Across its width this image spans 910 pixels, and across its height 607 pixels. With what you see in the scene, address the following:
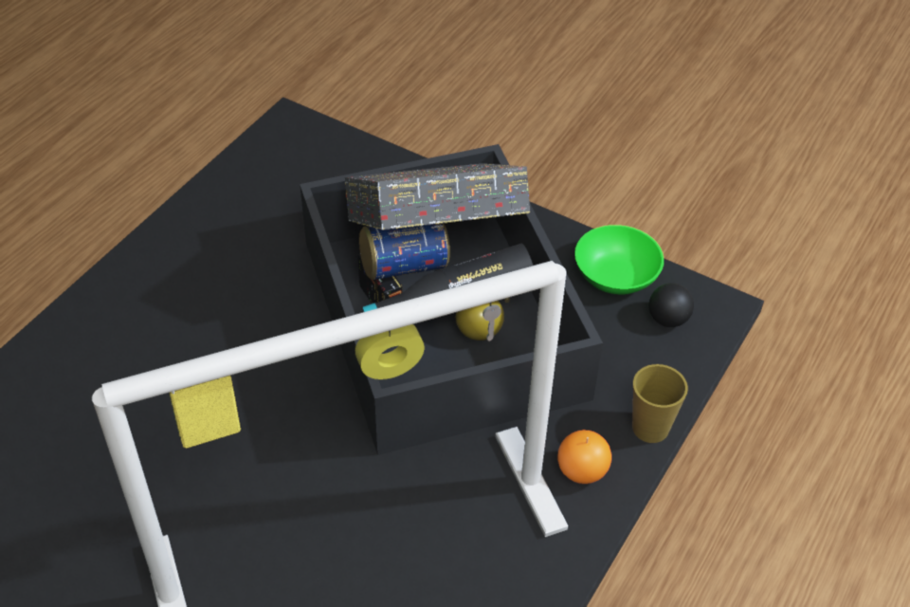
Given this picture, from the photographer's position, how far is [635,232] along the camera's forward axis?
180.2cm

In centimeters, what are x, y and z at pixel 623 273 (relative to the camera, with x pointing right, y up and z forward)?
(24.7, 4.4, 179.2)

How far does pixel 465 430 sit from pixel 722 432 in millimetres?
1245

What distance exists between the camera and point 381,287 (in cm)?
167.6

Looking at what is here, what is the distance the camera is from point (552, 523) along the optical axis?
4.919 feet

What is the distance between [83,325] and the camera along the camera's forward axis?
5.619 ft

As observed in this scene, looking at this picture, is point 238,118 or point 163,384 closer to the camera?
point 163,384

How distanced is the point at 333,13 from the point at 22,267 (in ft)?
4.182

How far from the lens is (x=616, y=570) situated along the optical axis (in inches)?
96.99

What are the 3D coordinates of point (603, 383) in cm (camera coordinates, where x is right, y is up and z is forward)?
(20.2, -10.9, 166.0)

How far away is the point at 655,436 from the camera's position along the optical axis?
5.193 feet

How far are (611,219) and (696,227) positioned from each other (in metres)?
0.215

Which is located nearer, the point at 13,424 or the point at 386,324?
the point at 386,324

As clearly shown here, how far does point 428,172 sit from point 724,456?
4.168 ft

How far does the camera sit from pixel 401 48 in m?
3.601

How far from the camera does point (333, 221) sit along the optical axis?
5.889 ft

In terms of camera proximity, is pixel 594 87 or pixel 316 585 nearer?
pixel 316 585
